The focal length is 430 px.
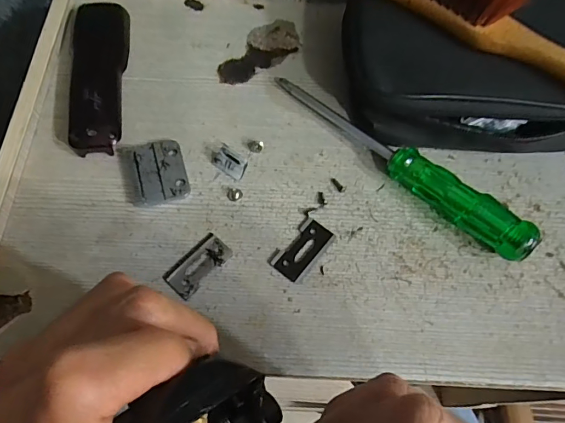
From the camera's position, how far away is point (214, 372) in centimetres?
12.8

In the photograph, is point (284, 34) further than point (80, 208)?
Yes

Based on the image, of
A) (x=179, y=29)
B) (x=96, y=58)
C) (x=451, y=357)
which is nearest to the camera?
(x=451, y=357)

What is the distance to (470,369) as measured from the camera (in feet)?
0.786

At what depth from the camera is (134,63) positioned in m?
0.315

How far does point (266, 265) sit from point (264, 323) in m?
0.034

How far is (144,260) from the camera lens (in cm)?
25.3

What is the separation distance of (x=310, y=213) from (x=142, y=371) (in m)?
0.176

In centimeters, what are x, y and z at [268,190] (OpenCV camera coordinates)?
(-0.9, -1.4, 28.0)

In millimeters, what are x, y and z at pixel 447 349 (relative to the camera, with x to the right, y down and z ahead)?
(90, 76, 243)

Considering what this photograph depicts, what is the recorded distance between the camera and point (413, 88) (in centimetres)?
26.2

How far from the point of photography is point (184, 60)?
1.060 feet

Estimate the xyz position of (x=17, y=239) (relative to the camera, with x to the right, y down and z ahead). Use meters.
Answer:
(-0.163, 0.017, 0.251)

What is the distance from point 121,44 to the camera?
31.7 centimetres

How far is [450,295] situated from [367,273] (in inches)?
1.90

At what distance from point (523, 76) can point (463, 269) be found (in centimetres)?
11.7

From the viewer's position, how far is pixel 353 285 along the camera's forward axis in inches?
10.09

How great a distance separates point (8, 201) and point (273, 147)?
174 millimetres

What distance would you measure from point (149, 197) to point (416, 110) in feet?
0.565

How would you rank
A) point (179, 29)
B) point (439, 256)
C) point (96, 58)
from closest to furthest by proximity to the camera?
point (439, 256)
point (96, 58)
point (179, 29)

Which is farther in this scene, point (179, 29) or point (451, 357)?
point (179, 29)

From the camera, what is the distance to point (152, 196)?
0.877 feet

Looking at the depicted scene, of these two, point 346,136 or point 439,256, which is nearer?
point 439,256
